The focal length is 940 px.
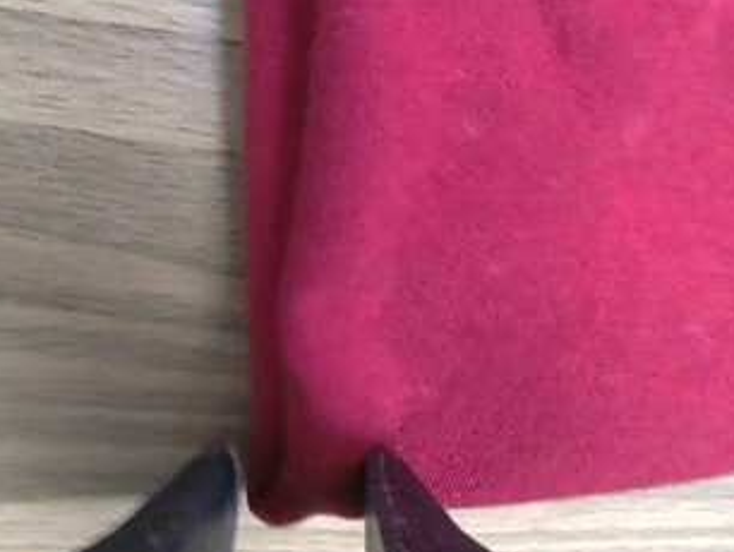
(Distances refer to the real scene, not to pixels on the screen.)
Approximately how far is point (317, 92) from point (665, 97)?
0.05 metres

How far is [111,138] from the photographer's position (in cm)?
10.9

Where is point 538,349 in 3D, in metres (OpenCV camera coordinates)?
(0.026, 0.011, 0.142)

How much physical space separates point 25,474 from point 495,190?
79 millimetres

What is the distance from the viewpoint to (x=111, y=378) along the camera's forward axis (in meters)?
0.13

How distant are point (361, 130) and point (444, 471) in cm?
6.4

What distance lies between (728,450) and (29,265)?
4.96 inches

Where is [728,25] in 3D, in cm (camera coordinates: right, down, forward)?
(4.5, -3.1, 12.1)

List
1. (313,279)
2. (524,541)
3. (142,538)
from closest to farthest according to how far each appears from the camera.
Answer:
(142,538) → (313,279) → (524,541)

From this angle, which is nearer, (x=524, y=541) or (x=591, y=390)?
(x=591, y=390)

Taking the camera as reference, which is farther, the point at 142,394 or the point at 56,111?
the point at 142,394

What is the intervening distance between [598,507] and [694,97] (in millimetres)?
89

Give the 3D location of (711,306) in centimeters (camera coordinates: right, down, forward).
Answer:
(5.3, 0.5, 14.7)

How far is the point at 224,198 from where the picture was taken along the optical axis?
4.66 inches

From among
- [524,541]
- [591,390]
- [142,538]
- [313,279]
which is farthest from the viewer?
[524,541]

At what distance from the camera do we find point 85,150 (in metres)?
0.11

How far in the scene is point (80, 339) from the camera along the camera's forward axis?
0.12 meters

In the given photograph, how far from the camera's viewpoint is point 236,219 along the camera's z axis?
12.0 centimetres

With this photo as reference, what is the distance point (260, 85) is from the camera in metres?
0.11

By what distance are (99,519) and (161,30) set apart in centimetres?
7.9

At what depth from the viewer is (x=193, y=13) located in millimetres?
104

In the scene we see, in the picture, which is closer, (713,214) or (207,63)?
(207,63)

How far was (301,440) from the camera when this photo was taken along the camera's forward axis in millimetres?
138
